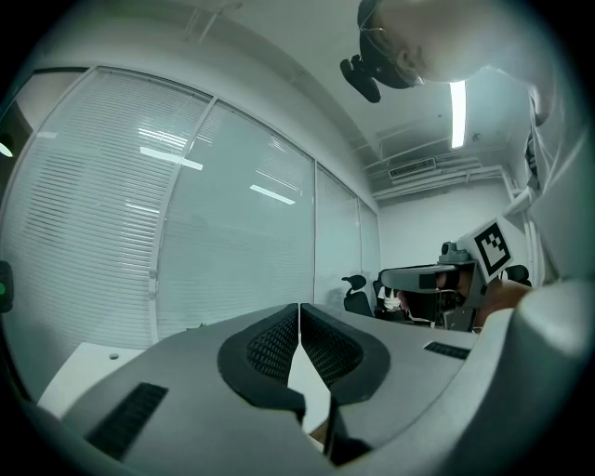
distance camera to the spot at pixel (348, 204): 73.1in
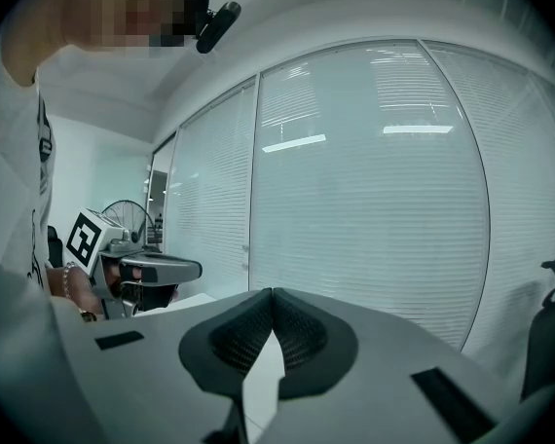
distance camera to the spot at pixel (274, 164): 28.5in
